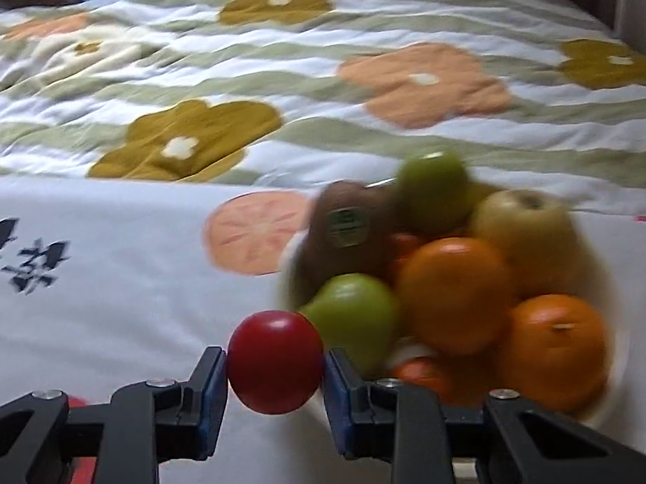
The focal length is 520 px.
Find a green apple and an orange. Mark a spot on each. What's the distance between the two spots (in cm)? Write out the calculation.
Green apple: pixel (355, 313), depth ~ 24.5 cm
Orange: pixel (456, 294), depth ~ 23.3 cm
Offset across the image ~ 4.8 cm
Depth offset = 24.5 - 23.3 = 1.2 cm
Distance = sqrt(offset across the image**2 + depth offset**2) = sqrt(4.8**2 + 1.2**2) = 4.9 cm
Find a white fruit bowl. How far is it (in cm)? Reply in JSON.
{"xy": [599, 291], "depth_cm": 26.0}
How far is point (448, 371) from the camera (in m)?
0.234
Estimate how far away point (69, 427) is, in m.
0.086
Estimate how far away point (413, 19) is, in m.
0.979
